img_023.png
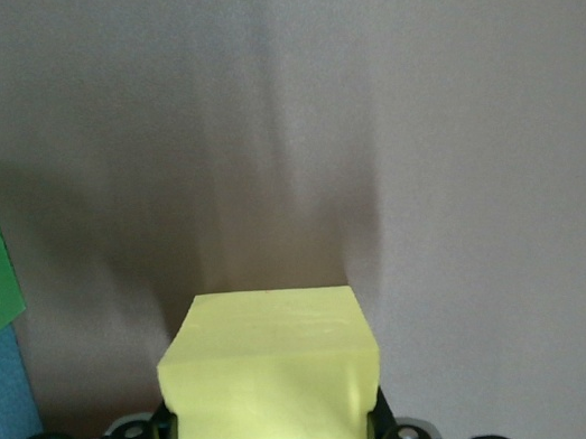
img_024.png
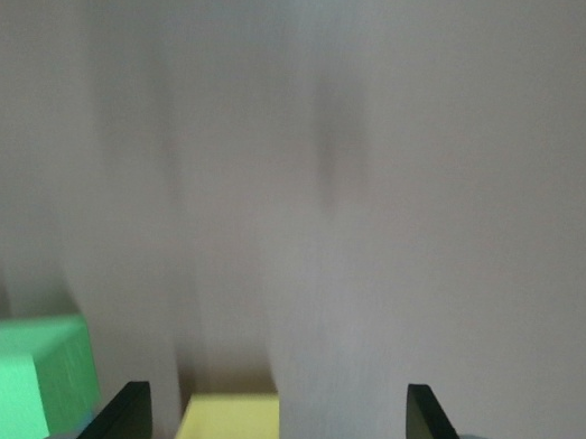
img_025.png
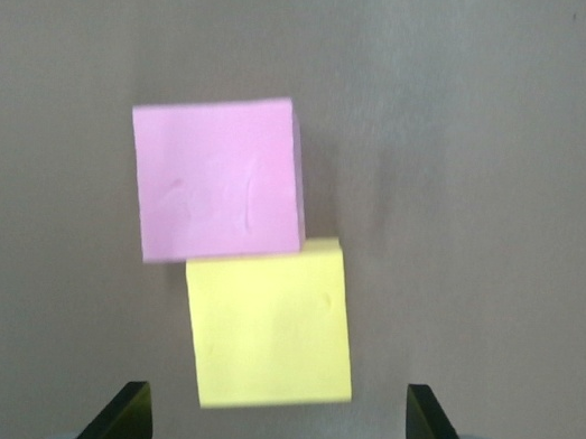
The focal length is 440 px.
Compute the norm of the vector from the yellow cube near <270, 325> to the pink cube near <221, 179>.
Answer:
61 millimetres.
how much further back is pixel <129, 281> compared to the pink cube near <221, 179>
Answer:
65 millimetres.
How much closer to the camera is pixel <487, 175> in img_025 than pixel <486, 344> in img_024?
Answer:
77 millimetres.
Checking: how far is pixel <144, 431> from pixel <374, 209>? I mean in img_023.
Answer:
108 millimetres.
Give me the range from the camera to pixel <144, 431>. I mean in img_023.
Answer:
113 millimetres.
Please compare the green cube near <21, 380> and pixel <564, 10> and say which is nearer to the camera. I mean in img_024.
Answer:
The green cube near <21, 380>.
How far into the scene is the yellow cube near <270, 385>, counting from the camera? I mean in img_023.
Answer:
121 millimetres.
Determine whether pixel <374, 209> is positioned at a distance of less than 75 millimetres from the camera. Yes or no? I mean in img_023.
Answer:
No.
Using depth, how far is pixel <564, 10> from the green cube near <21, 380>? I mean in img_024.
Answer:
378 millimetres.
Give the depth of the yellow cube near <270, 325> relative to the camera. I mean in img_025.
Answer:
172 millimetres.
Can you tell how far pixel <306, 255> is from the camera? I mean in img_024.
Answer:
286 millimetres.
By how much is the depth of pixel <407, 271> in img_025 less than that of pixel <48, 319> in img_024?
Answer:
69 millimetres.
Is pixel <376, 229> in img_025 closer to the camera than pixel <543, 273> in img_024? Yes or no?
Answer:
Yes.
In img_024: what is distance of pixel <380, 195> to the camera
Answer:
281 millimetres.
